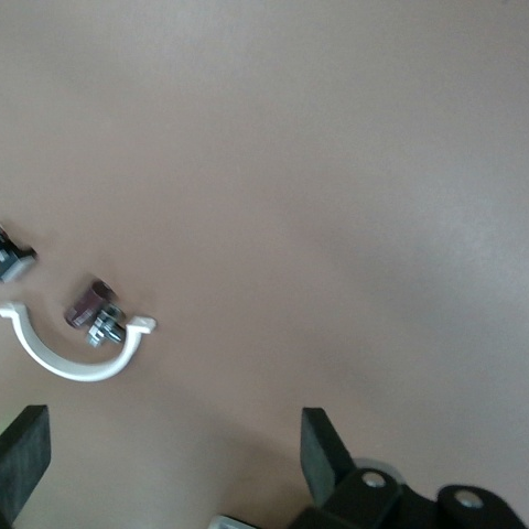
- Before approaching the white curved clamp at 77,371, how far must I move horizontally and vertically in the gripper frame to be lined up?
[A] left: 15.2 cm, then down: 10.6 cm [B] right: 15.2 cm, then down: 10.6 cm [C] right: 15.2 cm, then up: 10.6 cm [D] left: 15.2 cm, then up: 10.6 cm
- [A]
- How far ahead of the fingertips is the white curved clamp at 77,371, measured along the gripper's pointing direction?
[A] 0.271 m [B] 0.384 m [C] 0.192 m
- [B]
